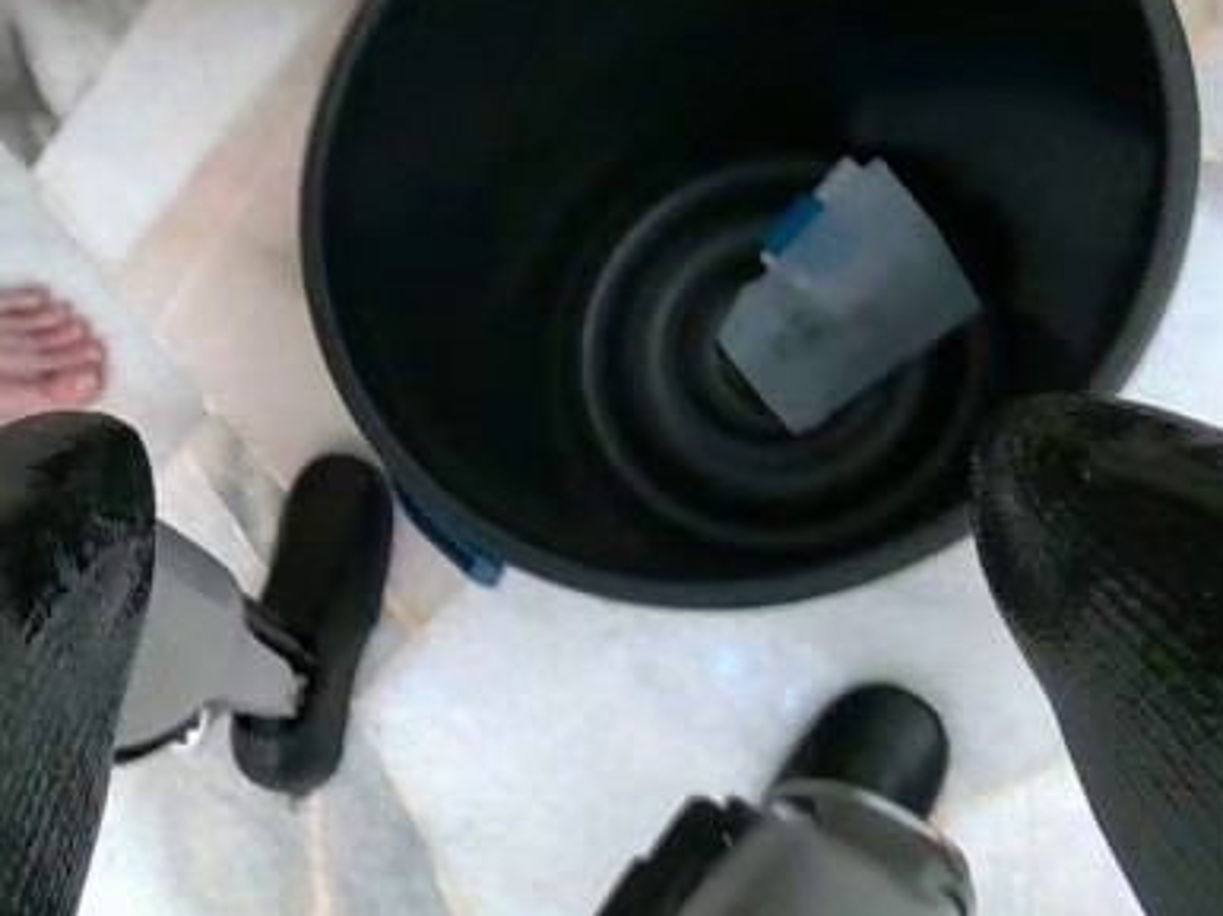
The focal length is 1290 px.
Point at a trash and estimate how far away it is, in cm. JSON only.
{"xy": [866, 286], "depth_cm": 63.9}
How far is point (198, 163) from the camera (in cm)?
80.8
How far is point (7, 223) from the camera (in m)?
0.860
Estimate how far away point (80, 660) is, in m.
0.081
